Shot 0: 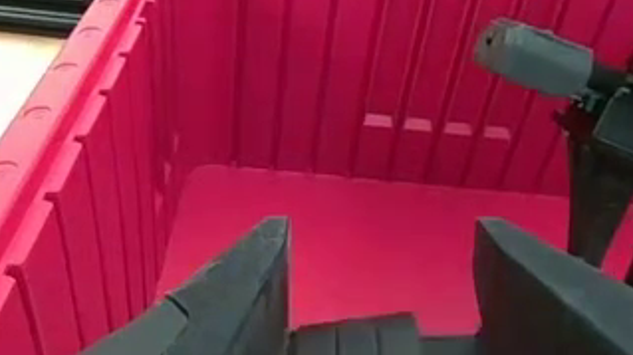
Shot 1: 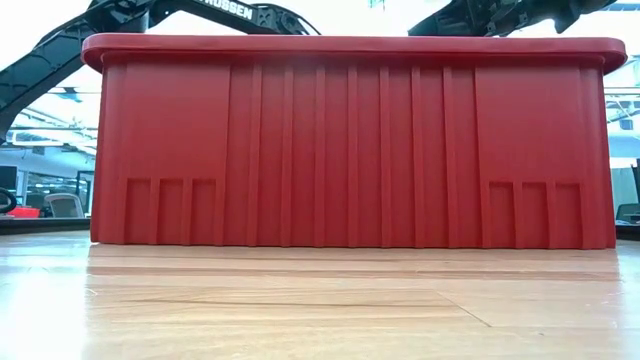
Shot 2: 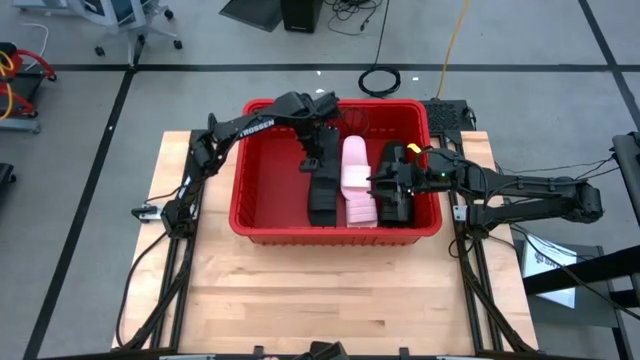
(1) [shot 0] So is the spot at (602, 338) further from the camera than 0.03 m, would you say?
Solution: yes
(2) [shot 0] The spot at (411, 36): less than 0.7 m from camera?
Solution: yes
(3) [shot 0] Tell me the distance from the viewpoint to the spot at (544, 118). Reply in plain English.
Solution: Roughly 0.497 m.
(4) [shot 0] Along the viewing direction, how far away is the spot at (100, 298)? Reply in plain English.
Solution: Approximately 0.280 m.
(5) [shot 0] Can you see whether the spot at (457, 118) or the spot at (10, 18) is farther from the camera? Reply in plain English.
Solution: That's the spot at (10, 18).
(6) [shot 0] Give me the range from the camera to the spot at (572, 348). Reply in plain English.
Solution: About 0.074 m from the camera.
